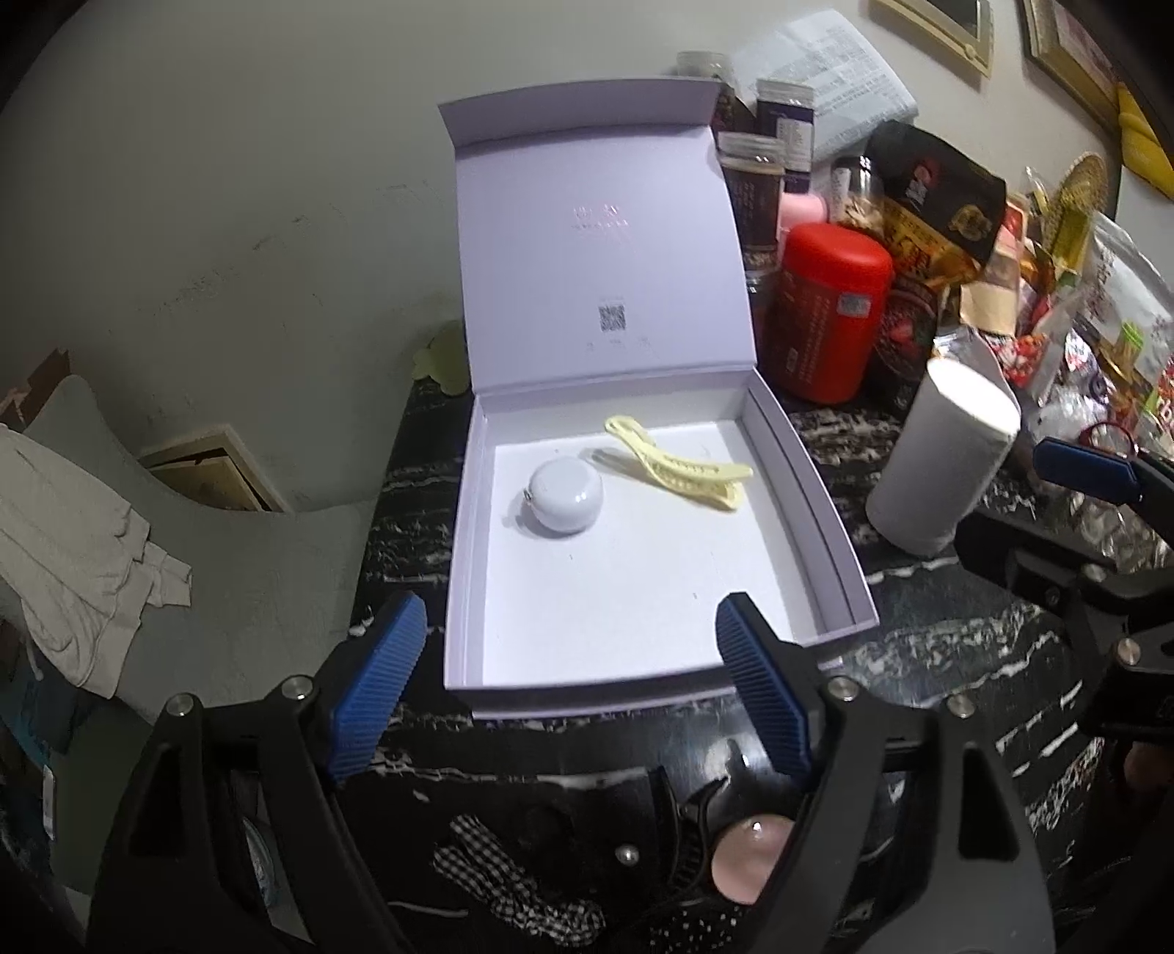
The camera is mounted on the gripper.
Prompt: Work out how far the open box at (822, 507) is from the camera's viewpoint.
Options: 15.1 inches | 9.6 inches | 6.2 inches | 3.9 inches
Response: 9.6 inches

Prompt: Work out how far the white round case at (567, 496) is from the camera's viewpoint.
Options: 11.4 inches | 25.0 inches
Response: 11.4 inches

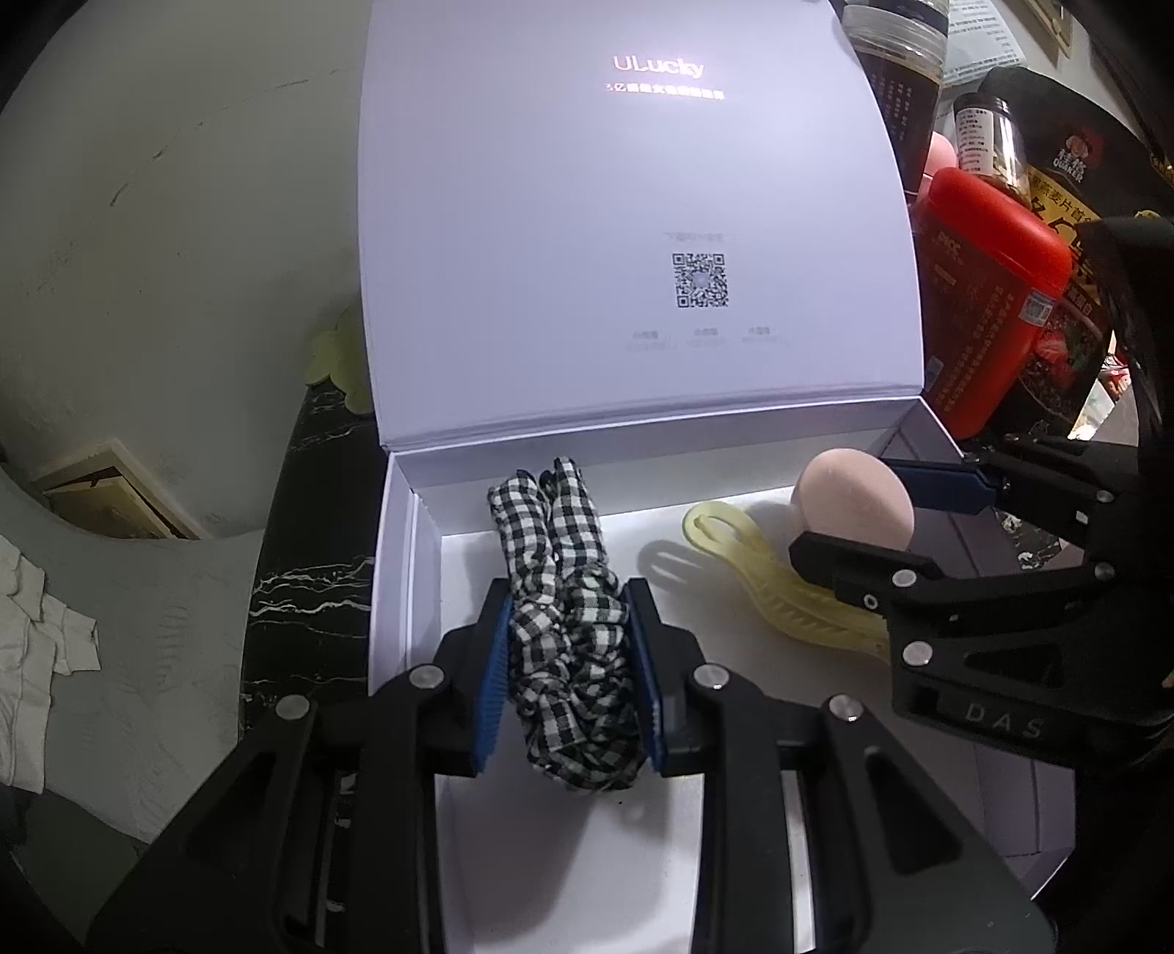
Prompt: Work out how far the dark marbled counter at (308, 586) is from the camera's viewpoint.
Options: 6.9 inches | 13.0 inches
Response: 6.9 inches

Prompt: Work out how far the black-and-white checked scrunchie at (566, 586) is from the camera's viewpoint.
Options: 4.2 inches | 8.0 inches
Response: 4.2 inches

